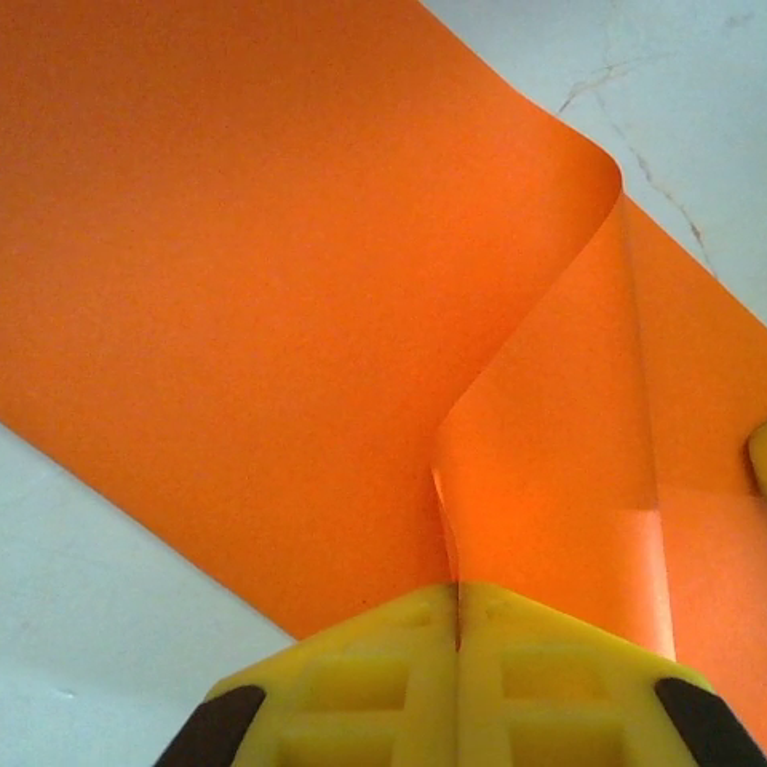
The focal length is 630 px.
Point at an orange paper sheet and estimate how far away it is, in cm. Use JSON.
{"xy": [274, 262], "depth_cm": 10.5}
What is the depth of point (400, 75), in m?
0.111
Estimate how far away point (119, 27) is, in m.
0.101
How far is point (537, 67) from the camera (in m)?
0.117
